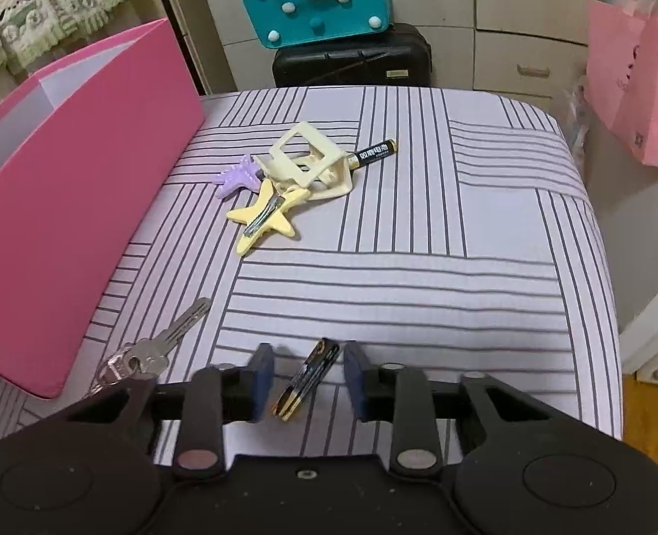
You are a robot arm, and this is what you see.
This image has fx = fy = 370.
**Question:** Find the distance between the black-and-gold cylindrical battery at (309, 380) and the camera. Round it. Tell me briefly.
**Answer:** The depth of the black-and-gold cylindrical battery at (309, 380) is 16 centimeters.

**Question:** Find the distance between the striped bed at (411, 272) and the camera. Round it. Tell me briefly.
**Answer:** The depth of the striped bed at (411, 272) is 20 centimeters.

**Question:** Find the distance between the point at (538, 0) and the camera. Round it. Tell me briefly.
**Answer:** The depth of the point at (538, 0) is 65 centimeters.

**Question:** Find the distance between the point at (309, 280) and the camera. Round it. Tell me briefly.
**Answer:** The depth of the point at (309, 280) is 20 centimeters.

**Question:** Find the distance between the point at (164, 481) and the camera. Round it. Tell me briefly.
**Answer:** The depth of the point at (164, 481) is 5 centimeters.

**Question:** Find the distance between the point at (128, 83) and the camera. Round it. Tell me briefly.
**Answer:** The depth of the point at (128, 83) is 21 centimeters.

